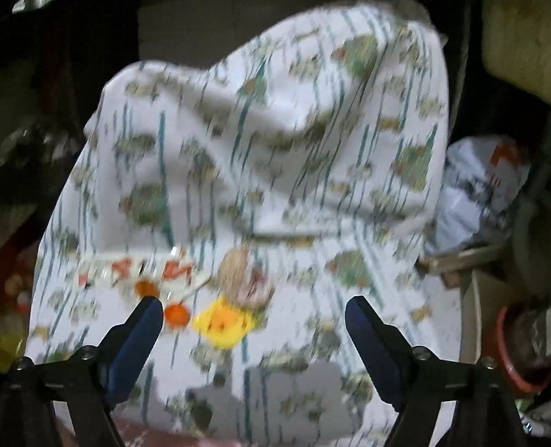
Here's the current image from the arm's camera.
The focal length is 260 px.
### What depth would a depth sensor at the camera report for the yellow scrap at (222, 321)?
11.1 inches

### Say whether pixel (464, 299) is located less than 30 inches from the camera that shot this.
Yes

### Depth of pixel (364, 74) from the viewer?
11.0 inches

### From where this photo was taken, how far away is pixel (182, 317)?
11.2 inches

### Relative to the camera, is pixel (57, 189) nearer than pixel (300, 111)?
No

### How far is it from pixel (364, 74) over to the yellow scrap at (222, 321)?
13.6 inches

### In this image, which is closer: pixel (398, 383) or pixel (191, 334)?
Pixel (398, 383)

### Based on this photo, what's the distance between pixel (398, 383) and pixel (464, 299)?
23.7 inches

